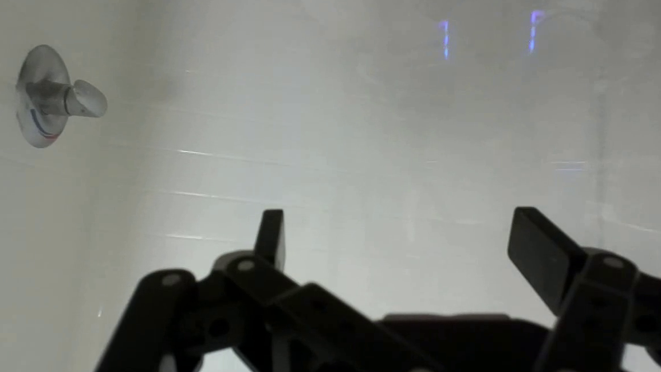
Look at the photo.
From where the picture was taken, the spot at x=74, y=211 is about 90.6 centimeters away.
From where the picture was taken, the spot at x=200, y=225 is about 109.5 centimeters away.
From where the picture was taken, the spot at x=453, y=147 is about 115.2 centimeters away.
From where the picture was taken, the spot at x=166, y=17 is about 108.7 centimeters away.
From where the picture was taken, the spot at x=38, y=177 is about 74.3 centimeters away.
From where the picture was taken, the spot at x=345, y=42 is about 113.0 centimeters away.
